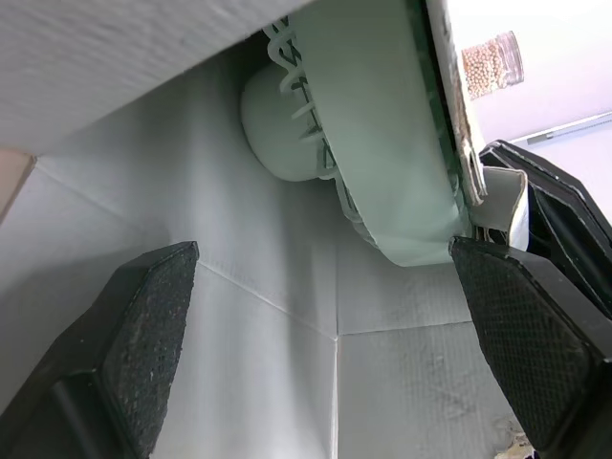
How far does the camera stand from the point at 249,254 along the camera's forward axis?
0.466 feet

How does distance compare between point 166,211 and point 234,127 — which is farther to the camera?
point 234,127

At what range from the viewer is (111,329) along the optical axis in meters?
0.060

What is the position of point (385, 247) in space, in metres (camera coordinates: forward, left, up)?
(0.112, -0.023, -0.005)

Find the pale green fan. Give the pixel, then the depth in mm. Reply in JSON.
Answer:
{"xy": [382, 143], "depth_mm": 85}

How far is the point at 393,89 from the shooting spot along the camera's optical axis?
7.6 centimetres

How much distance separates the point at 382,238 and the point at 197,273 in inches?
2.23

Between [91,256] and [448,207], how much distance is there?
0.275ft

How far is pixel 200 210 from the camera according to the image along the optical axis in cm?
12.1

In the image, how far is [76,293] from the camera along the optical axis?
0.075 metres

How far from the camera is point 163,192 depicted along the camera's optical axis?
4.24 inches

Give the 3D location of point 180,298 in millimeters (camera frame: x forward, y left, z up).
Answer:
(90, 30, -16)

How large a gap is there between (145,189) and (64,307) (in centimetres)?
3.9

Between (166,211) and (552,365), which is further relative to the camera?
(166,211)

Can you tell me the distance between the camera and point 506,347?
3.00 inches

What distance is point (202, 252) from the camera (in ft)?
0.390
